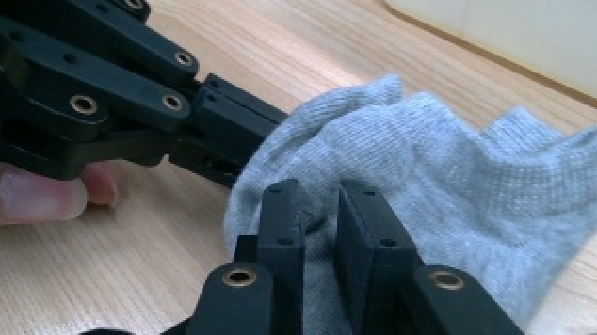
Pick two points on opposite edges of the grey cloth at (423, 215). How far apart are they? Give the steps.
True span ≈ 6.8 cm
Opposite edges: (291, 115), (537, 301)
Span in pixels = sqrt((537 - 291)^2 + (301 - 115)^2) = 308 px
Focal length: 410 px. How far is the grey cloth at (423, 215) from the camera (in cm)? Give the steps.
Depth = focal length * true span / span in pixels = 410 * 6.8 / 308 = 9.1 cm
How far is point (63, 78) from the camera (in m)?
0.084
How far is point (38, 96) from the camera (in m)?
0.079
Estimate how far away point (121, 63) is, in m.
0.113
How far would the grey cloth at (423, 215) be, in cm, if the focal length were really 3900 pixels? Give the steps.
Depth = focal length * true span / span in pixels = 3900 * 6.8 / 308 = 86.1 cm
